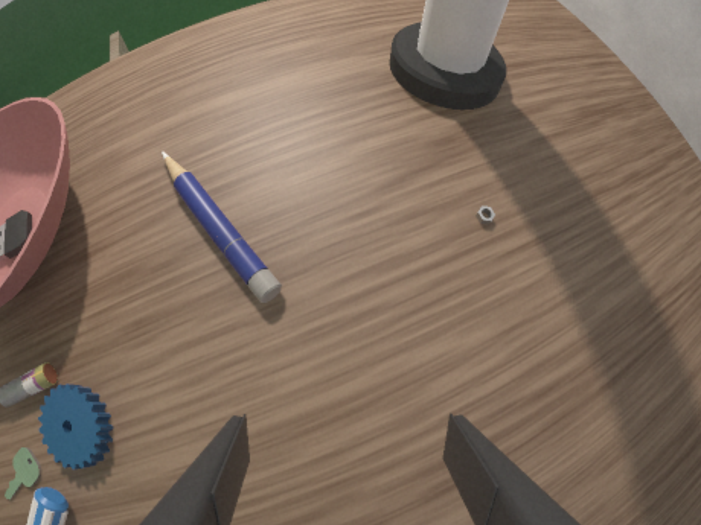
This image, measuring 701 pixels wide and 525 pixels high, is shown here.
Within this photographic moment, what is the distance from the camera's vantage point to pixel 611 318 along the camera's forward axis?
19.8 cm

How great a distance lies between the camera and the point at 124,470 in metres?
0.160

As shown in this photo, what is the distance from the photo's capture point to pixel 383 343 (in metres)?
0.191

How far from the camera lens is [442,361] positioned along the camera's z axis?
189 mm

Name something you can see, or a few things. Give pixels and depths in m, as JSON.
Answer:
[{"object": "gear", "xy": [84, 429], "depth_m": 0.154}, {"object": "key", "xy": [23, 470], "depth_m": 0.149}, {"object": "nut", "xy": [488, 212], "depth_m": 0.218}, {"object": "plug", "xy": [12, 235], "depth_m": 0.195}, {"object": "marker", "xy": [224, 233], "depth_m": 0.195}, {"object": "battery", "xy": [28, 385], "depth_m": 0.159}]

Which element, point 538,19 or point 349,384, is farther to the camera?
point 538,19

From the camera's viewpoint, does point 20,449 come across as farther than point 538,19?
No

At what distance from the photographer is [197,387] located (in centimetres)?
18.0

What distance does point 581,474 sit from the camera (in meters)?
0.165

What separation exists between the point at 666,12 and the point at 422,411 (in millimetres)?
415

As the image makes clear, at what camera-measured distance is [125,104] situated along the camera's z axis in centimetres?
25.0

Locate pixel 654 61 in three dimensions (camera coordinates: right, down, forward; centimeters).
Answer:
(31.0, -20.6, 25.9)

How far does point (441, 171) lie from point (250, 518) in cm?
22.8

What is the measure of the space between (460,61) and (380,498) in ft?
0.885

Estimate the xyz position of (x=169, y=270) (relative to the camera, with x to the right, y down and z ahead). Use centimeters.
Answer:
(-10.5, 0.4, 20.2)

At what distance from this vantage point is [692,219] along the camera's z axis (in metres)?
0.229

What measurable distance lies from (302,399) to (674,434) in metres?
0.249
